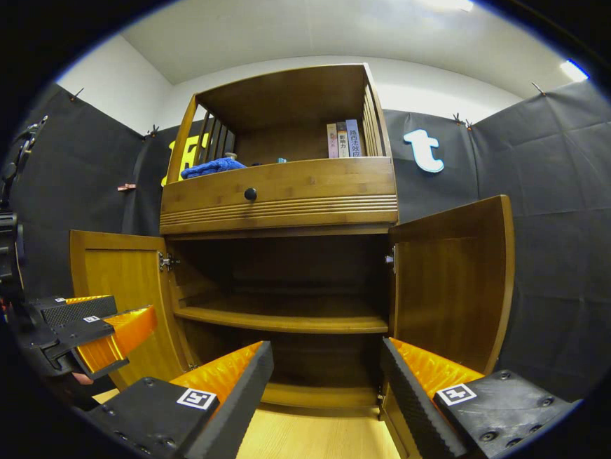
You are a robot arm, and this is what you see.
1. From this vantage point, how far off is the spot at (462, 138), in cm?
97.1 centimeters.
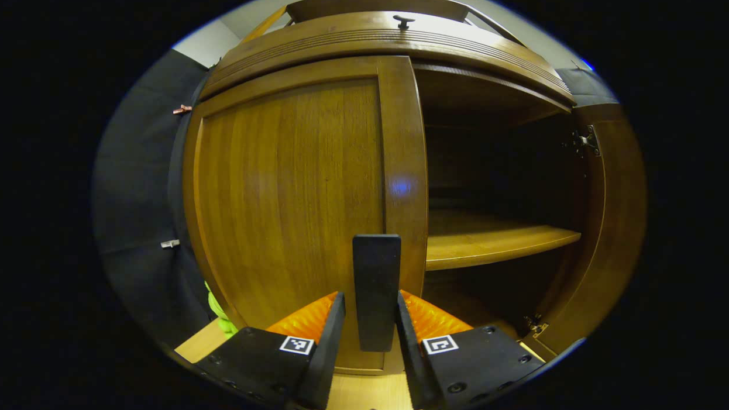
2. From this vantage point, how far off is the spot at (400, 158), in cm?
14.0 centimeters.
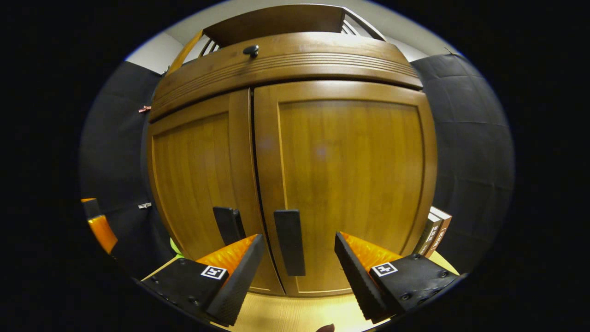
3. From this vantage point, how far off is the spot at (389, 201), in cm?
18.0 centimeters.
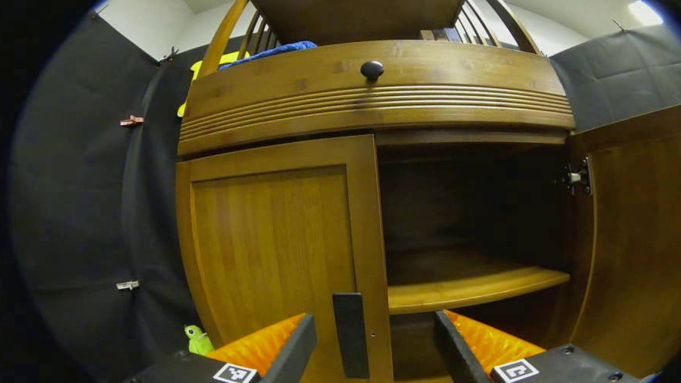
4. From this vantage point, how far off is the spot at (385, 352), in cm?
24.4 centimeters.
